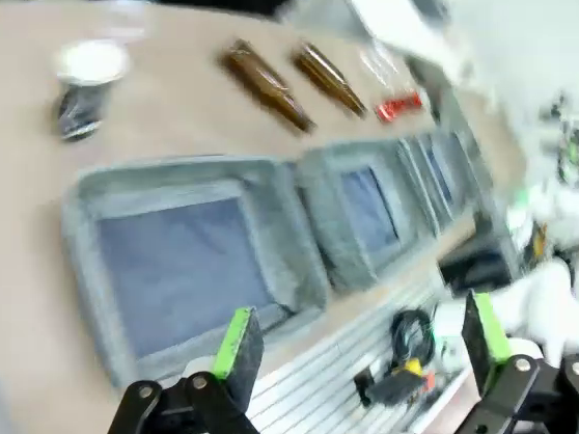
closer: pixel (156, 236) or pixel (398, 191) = pixel (156, 236)
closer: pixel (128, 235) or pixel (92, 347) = pixel (92, 347)
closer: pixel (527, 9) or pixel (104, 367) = pixel (104, 367)
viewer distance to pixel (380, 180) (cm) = 74
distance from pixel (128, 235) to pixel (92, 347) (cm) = 13
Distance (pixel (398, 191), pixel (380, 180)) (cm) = 5
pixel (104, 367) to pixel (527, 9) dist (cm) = 354
